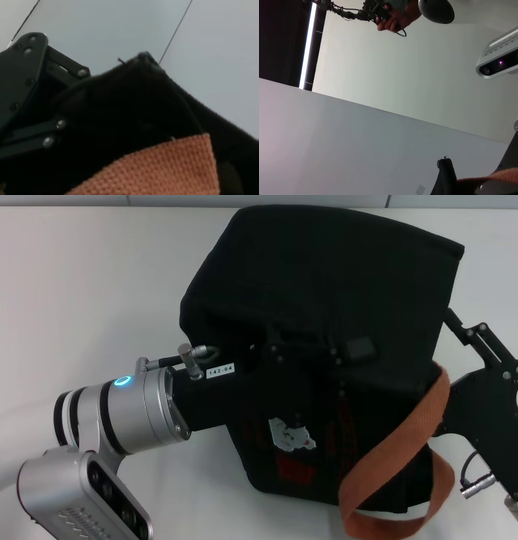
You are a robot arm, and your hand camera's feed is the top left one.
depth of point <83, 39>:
842 mm
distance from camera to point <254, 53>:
686 mm
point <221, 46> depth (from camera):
717 mm
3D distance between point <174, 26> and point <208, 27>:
69 mm
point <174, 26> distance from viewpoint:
776 mm
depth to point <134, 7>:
838 mm
